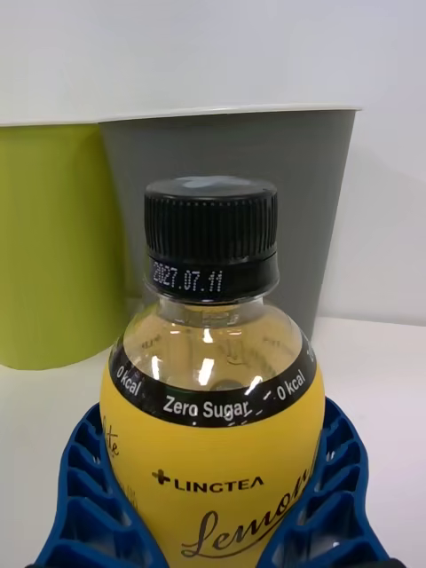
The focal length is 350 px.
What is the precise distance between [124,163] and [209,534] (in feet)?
0.69

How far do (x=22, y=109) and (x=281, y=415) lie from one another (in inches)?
18.78

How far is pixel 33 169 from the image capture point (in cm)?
26.7

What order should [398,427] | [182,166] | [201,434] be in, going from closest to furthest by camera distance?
[201,434]
[182,166]
[398,427]

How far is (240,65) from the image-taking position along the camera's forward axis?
0.33 metres

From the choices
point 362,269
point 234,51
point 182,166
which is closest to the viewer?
point 182,166

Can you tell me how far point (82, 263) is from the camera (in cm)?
32.7

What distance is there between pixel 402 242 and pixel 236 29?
26.8 centimetres

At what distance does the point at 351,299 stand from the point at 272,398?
358mm

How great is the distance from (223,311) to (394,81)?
0.33 meters

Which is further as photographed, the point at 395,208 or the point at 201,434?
the point at 395,208

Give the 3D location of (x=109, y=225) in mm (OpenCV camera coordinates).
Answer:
(-98, -60, 342)

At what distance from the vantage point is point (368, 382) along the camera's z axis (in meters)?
0.32

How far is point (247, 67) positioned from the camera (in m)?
0.33

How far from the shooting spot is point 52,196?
0.28 m

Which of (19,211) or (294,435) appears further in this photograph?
(19,211)

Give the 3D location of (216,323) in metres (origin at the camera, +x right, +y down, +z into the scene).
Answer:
(0.002, 0.009, 0.089)

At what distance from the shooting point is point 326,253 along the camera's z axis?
28.9cm

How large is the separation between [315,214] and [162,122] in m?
0.12

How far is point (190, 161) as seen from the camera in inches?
7.96

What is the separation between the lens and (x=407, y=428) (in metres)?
0.27

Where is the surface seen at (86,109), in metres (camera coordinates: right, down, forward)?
(-0.139, -0.200, 0.391)

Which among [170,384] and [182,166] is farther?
[182,166]
